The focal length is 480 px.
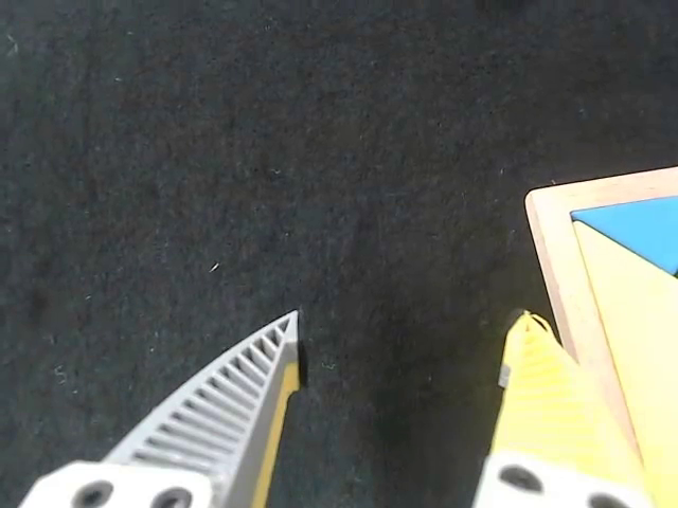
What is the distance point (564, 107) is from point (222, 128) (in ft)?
0.406

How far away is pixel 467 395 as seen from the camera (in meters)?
0.151

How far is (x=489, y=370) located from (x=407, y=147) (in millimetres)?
81

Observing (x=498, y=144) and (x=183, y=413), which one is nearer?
(x=183, y=413)

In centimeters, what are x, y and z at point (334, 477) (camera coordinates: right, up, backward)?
(0.2, -7.1, -15.0)

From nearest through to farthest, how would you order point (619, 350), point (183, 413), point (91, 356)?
point (183, 413) < point (619, 350) < point (91, 356)

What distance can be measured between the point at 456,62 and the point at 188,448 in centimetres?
15.8

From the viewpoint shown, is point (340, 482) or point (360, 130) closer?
point (340, 482)

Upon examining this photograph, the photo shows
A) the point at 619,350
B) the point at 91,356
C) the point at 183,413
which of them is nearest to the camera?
the point at 183,413

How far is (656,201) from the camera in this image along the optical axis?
0.155 m

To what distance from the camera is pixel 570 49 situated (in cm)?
17.5

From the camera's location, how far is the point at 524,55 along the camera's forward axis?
6.96 inches

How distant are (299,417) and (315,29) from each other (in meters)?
0.145

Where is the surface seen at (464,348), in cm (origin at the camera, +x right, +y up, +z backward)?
(4.3, -3.2, -15.4)

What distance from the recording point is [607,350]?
145 millimetres

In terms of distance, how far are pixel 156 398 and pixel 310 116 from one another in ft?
0.373

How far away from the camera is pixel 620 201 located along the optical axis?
0.512 ft

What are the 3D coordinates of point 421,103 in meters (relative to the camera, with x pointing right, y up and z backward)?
(0.034, 0.053, -0.177)

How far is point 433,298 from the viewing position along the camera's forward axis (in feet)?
0.522

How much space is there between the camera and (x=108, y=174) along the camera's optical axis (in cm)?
18.5

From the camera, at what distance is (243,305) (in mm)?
166

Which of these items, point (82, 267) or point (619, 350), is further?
point (82, 267)

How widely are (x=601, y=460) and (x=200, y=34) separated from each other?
0.639 feet
